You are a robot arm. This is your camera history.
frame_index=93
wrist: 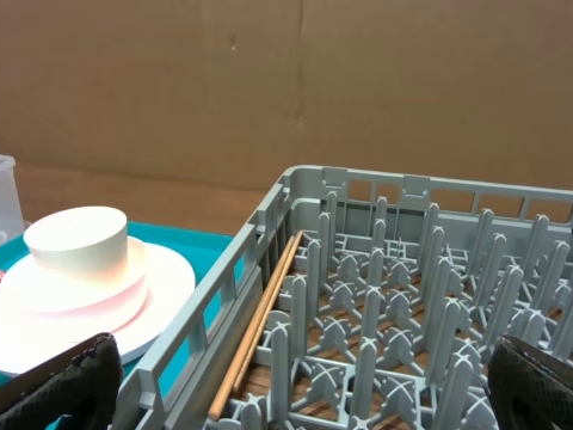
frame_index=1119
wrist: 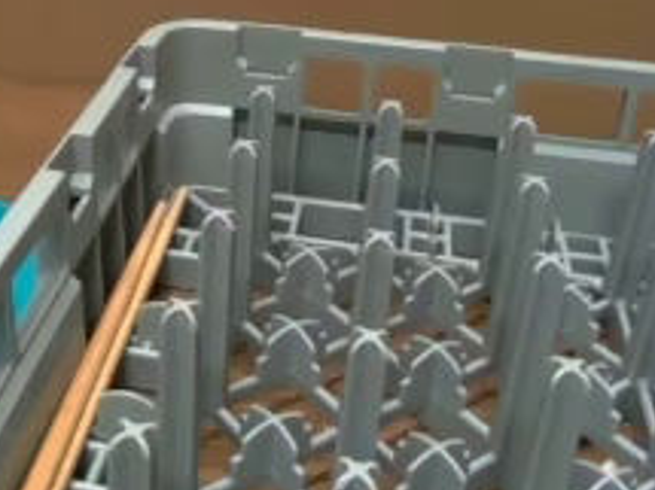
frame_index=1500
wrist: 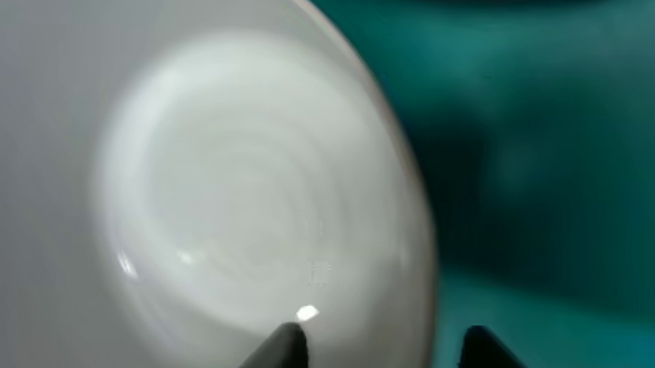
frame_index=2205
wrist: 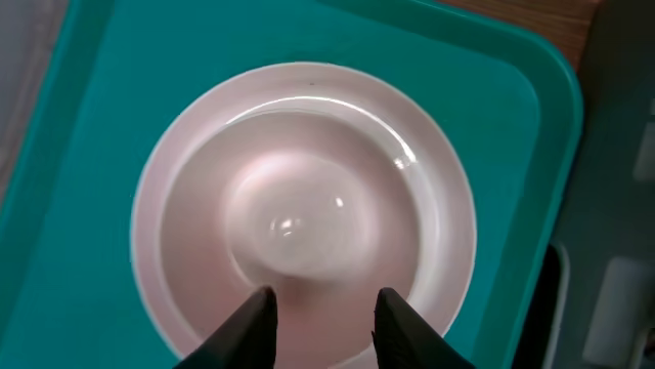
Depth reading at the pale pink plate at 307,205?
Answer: 0.197 m
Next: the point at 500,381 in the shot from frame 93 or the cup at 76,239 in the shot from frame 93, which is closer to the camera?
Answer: the point at 500,381 in the shot from frame 93
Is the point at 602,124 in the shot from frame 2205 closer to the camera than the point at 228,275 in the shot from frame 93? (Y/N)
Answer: Y
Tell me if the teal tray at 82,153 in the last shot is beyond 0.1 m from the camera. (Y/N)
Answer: Y
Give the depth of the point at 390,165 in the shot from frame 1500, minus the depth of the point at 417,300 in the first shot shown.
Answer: -0.250 m
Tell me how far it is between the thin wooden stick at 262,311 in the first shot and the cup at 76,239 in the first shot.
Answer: 0.161 m
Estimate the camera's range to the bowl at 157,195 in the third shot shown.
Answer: 0.148 m
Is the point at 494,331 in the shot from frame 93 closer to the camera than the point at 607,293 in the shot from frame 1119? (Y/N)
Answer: Y
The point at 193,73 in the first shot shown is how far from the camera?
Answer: 0.599 m
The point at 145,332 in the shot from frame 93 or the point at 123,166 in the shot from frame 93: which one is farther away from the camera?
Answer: the point at 123,166 in the shot from frame 93
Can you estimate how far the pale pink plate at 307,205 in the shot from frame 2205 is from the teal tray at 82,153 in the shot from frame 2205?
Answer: 0.143 m
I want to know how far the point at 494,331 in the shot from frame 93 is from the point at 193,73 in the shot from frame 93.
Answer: 0.528 m
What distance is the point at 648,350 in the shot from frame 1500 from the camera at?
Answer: 0.112 m
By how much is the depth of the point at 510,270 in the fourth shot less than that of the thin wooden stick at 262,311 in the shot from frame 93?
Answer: 0.136 m
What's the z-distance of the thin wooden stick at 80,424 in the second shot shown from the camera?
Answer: 0.320 m
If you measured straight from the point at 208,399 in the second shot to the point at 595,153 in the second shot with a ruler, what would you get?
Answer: 0.206 m
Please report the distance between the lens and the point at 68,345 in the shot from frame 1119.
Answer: 0.331 m
